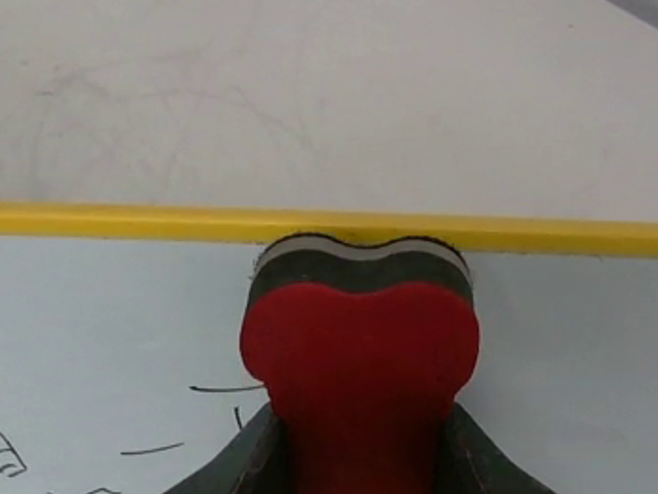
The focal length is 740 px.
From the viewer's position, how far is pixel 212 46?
0.448 m

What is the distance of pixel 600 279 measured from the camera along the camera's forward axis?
144 millimetres

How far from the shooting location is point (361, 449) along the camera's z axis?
12.9 centimetres

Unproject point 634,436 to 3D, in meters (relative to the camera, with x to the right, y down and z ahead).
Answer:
(0.072, 0.044, 0.166)

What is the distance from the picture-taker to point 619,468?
0.564 feet

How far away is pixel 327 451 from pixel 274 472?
0.055 feet

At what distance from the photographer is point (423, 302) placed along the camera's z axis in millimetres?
113

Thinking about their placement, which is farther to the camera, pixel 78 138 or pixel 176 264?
pixel 78 138

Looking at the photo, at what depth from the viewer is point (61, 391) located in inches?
6.87

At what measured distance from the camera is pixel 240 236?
145mm

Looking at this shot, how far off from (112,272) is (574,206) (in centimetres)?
27.9

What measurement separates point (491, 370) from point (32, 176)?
0.324 metres

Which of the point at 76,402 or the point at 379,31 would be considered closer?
the point at 76,402

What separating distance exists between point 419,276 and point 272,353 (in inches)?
1.07

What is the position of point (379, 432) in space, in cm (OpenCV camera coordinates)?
(0.9, 3.3, 12.7)

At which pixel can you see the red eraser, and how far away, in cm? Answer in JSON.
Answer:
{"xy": [359, 345], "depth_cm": 11.8}

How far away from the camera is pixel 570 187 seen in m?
0.380

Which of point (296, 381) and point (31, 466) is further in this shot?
point (31, 466)
